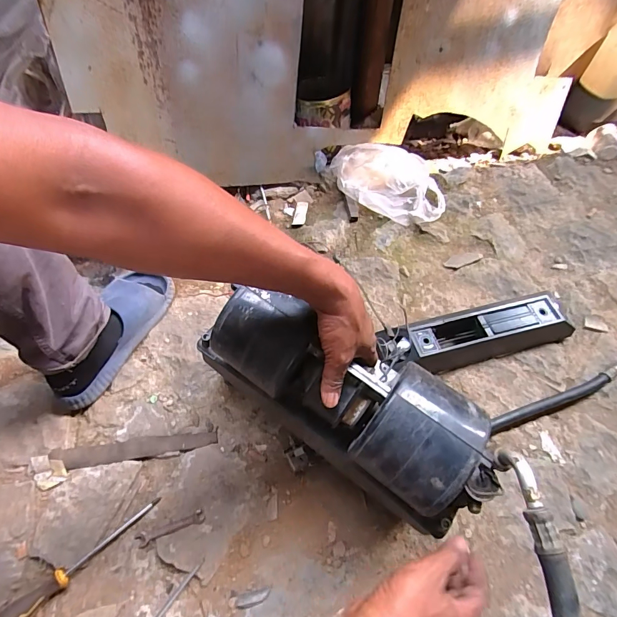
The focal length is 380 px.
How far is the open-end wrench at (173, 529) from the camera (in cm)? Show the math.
Edges: (139, 540), (204, 513)
True span across the view ≈ 10.7 cm
Span in pixels = √((204 - 139)² + (540 - 513)²) = 70 px
Depth = focal length · true span / span in pixels = 380 · 10.7 / 70 = 58.1 cm
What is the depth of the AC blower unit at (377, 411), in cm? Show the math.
Edges: (229, 298), (495, 494)
True span across the view ≈ 40.3 cm
Span in pixels = √((495 - 229)² + (494 - 298)²) = 330 px
Depth = focal length · true span / span in pixels = 380 · 40.3 / 330 = 46.4 cm
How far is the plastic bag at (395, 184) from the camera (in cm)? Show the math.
Edges: (337, 154), (445, 208)
True span across the view ≈ 28.8 cm
Span in pixels = √((445 - 337)² + (208 - 154)²) = 121 px
Depth = focal length · true span / span in pixels = 380 · 28.8 / 121 = 90.4 cm
